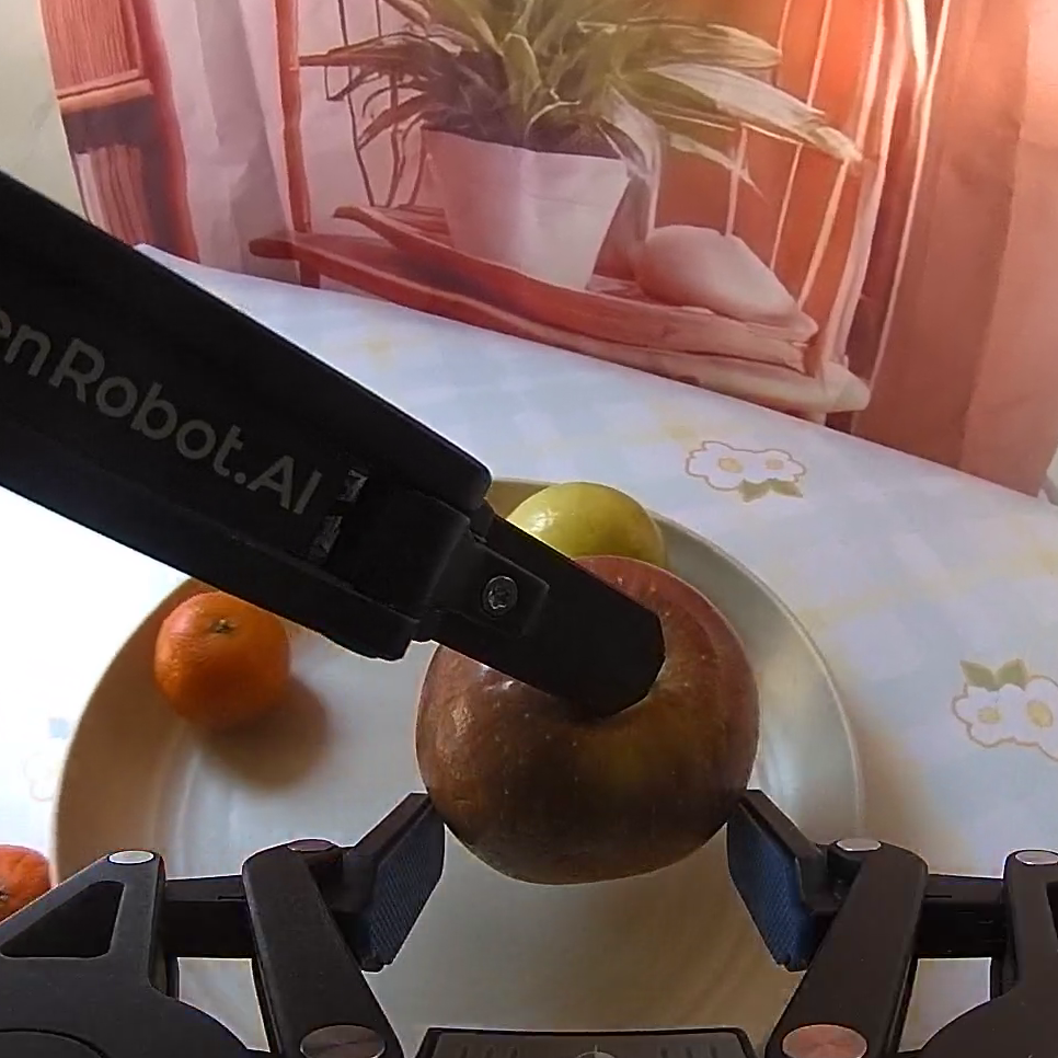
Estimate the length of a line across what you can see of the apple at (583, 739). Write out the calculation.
True size ≈ 5.4 cm
Edges: (447, 826), (739, 640)
Size in pixels = √((739 - 447)² + (826 - 640)²) = 346 px
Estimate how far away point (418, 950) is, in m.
0.174
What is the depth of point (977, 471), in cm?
42.4
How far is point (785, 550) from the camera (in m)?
0.273
